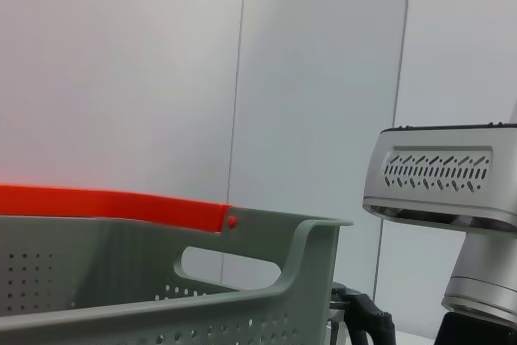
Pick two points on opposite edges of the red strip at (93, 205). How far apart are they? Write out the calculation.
Actual span ≈ 2.3 cm
Opposite edges: (93, 217), (95, 190)
Span in pixels = √((95 - 93)² + (217 - 190)²) = 27 px
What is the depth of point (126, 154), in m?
0.55
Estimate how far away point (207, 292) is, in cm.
48.4
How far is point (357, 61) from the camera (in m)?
0.84
